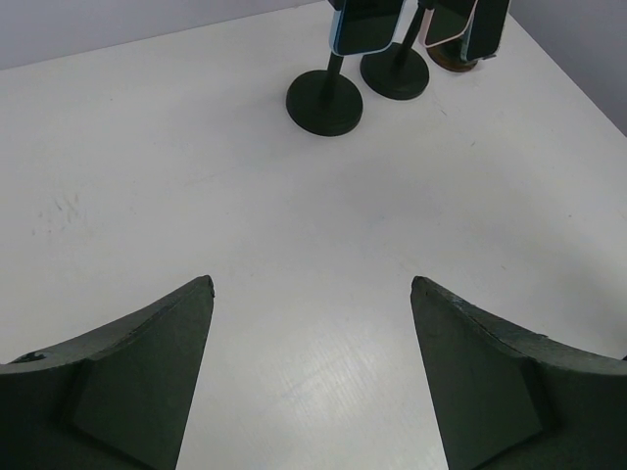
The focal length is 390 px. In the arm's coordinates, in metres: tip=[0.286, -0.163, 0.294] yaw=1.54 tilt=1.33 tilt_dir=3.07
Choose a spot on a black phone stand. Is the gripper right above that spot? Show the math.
Black phone stand: pixel (325, 103)
Going straight down, the gripper lands at: (268, 372)
Gap right in the picture ~ 0.060 m
Gap up in the picture ~ 0.358 m
Picture right, in the arm's axes = (cos(yaw), sin(yaw)) = (cos(1.54), sin(1.54)) = (0.031, 1.000)
Picture up, in the arm's axes = (-sin(yaw), cos(yaw)) = (-1.000, 0.031)
Move = gap right * picture right + gap up * picture up = 0.060 * (0.031, 1.000) + 0.358 * (-1.000, 0.031) = (-0.356, 0.071) m
Target = tip + move = (0.286, -0.163) + (-0.356, 0.071) = (-0.070, -0.092) m
Length of the move = sqrt((-0.356)**2 + 0.071**2) = 0.363 m
Lined up (within 0.02 m)? 0.363 >= 0.02, so no
